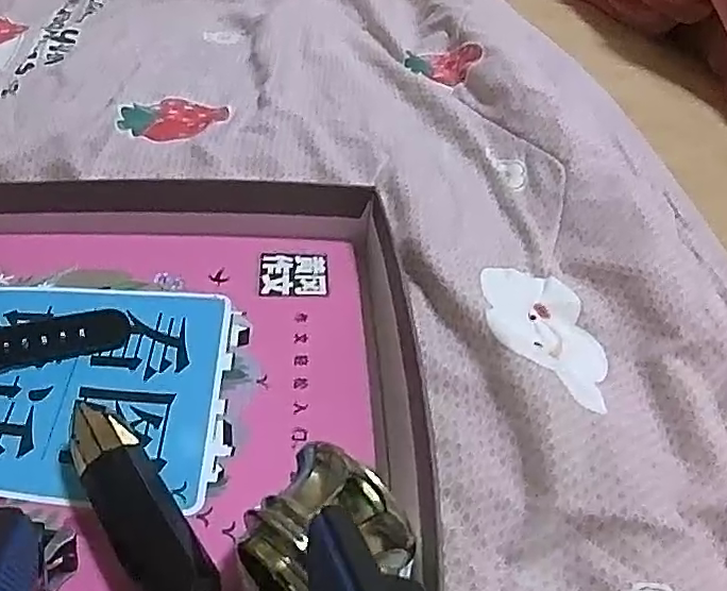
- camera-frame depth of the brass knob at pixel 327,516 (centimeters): 11.2
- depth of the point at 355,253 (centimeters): 31.6
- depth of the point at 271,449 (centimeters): 22.0
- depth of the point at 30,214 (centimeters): 29.9
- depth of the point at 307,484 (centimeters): 15.7
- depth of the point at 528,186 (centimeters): 39.8
